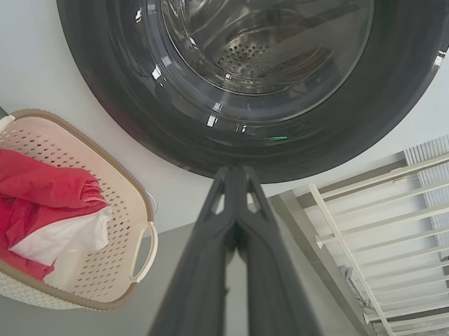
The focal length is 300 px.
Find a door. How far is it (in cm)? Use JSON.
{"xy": [100, 35], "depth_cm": 38.2}
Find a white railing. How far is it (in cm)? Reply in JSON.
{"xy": [404, 213], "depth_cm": 137.1}
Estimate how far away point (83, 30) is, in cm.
37.9
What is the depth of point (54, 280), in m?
0.446
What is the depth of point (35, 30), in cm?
40.8
